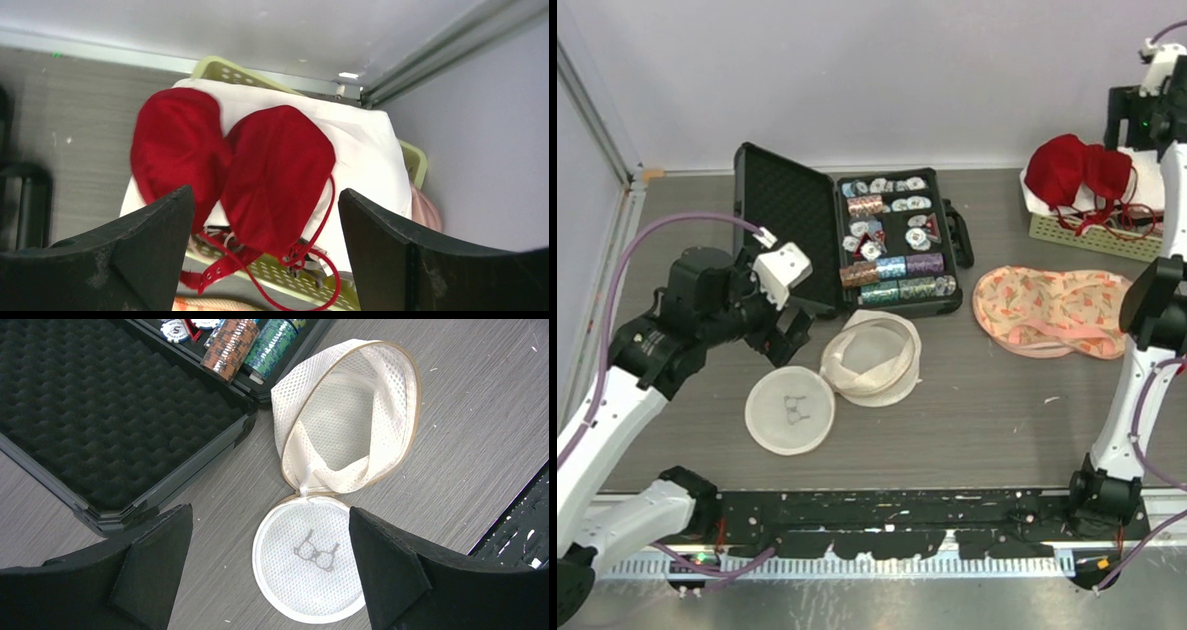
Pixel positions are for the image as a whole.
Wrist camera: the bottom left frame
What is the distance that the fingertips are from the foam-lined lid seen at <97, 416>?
9.6 inches
